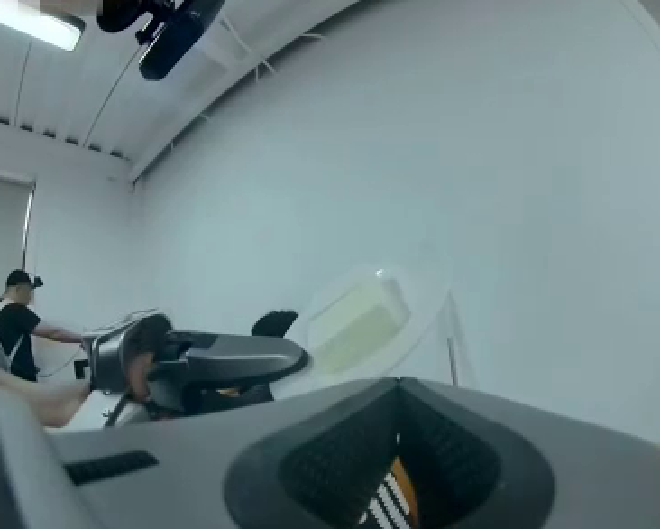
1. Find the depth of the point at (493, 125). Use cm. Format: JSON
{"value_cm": 76.2}
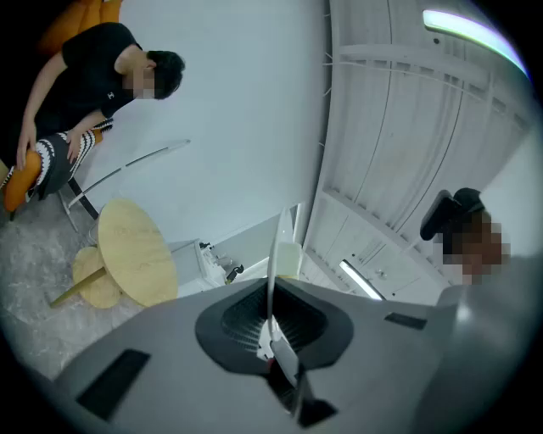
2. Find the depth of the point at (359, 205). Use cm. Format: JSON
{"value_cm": 151.2}
